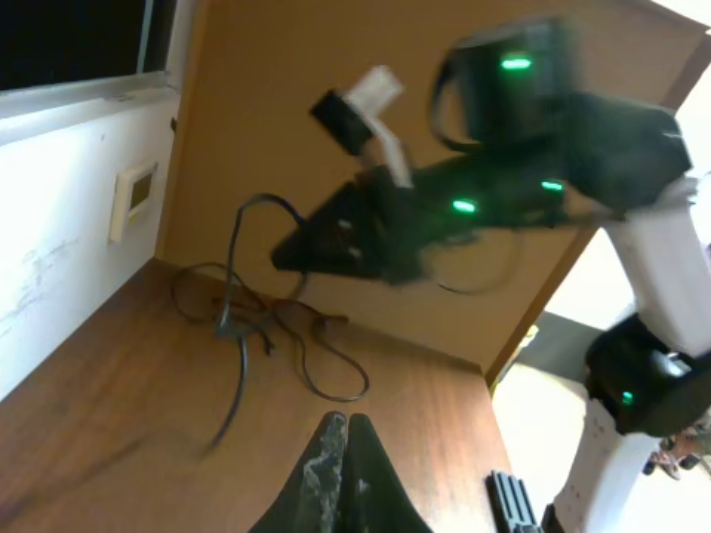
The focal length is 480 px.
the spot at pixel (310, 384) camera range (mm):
883
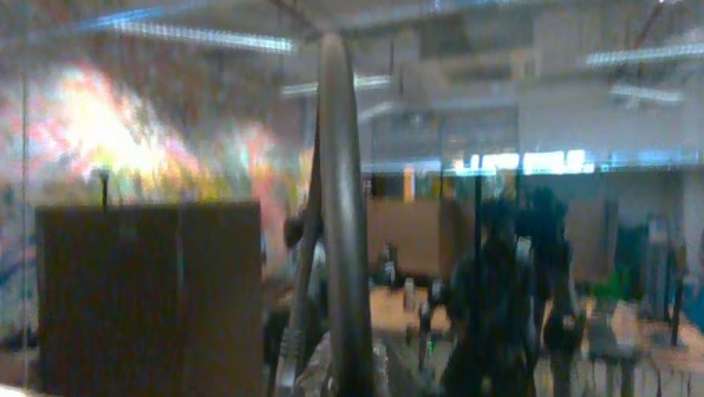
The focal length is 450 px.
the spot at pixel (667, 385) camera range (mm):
547
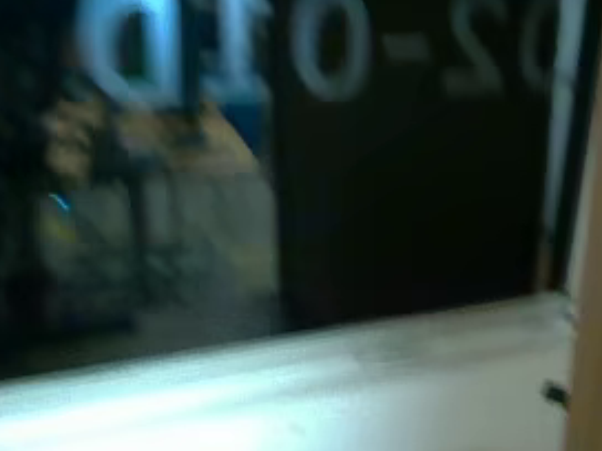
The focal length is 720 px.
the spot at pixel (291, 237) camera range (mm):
616
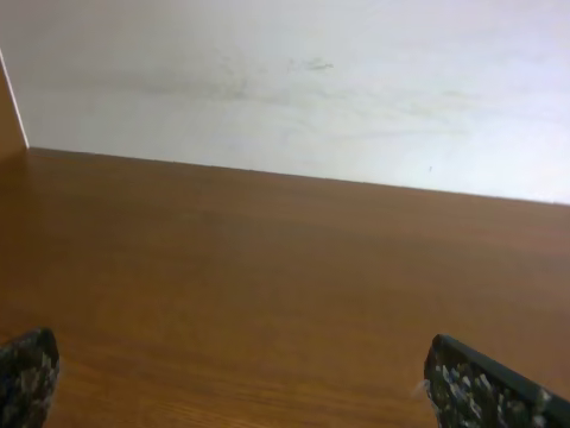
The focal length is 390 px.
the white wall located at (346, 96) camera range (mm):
565
